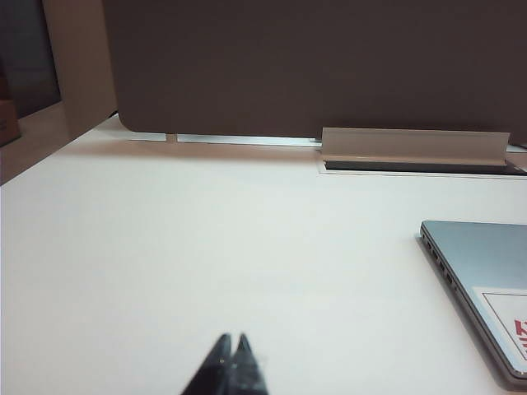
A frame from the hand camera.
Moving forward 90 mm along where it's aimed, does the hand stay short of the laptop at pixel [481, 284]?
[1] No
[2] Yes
[2]

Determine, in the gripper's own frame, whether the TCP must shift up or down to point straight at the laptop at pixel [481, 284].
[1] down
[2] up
[1]

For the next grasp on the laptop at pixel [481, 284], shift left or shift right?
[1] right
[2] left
[1]

